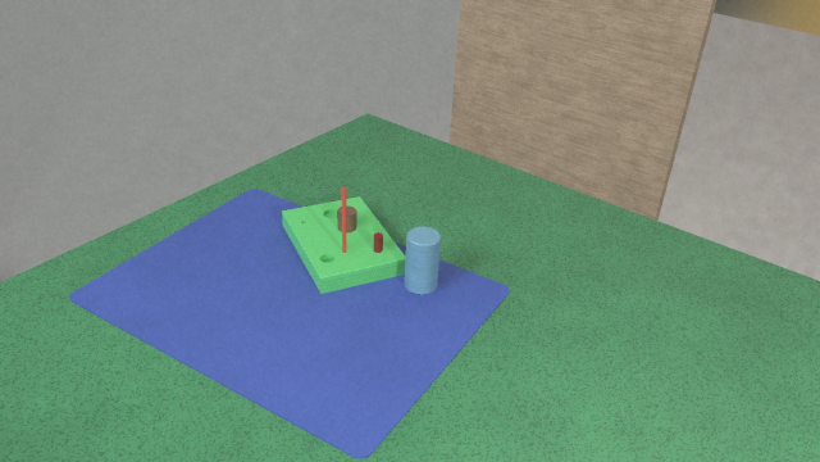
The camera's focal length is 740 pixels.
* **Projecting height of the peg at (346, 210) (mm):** 19 mm
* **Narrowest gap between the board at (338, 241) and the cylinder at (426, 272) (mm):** 6 mm
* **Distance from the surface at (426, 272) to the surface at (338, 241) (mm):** 95 mm
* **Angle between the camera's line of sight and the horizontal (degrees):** 33°
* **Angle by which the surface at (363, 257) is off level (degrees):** 0°
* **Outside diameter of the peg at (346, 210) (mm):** 18 mm
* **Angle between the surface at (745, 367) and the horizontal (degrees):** 0°
